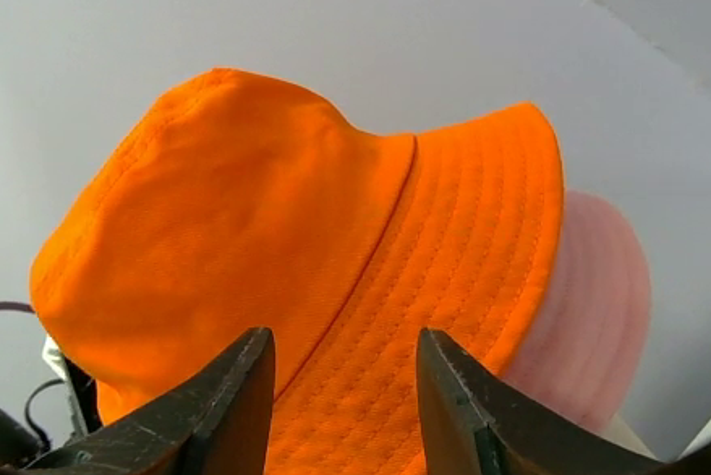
Moving the orange hat @ x=243, y=211 away from the photo's centre by pushing: which side is the pusher on, left or right? -> Right.
Looking from the camera, on which side of the orange hat @ x=243, y=211 would you fail to find the pink brim @ x=579, y=357, left or right? -> Left.
